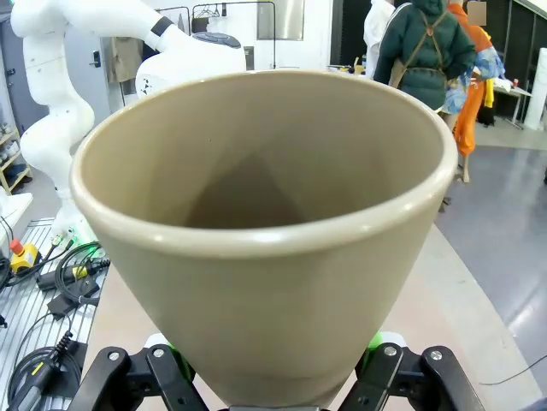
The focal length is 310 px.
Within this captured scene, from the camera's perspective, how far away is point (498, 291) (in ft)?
4.912

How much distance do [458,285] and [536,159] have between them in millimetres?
3063

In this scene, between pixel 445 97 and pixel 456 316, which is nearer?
pixel 456 316

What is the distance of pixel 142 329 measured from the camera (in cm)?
44.4

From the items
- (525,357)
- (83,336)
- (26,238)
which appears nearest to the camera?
(83,336)

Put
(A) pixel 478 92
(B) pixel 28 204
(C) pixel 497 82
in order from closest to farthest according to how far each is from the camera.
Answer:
(B) pixel 28 204 → (A) pixel 478 92 → (C) pixel 497 82

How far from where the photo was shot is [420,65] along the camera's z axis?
1.447m

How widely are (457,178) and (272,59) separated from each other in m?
2.562

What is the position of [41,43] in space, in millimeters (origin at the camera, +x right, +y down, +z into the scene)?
(-510, -378, 457)

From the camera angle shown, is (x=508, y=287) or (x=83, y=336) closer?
(x=83, y=336)

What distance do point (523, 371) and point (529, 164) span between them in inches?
118.58

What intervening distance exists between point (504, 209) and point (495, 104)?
9.789 feet

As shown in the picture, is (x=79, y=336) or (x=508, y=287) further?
(x=508, y=287)

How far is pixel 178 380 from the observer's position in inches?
3.18

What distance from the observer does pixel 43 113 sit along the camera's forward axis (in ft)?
11.232

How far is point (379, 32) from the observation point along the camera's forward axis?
63.02 inches

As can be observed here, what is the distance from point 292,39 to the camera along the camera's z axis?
3.412 m

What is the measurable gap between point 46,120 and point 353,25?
3833mm

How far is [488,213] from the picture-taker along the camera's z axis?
2.111 m

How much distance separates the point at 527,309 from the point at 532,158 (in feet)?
9.348

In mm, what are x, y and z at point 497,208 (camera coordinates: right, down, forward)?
(1877, -75, 2169)

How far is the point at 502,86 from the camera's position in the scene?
334.8 cm

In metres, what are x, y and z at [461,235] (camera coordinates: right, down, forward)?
(1.310, 0.124, 1.916)
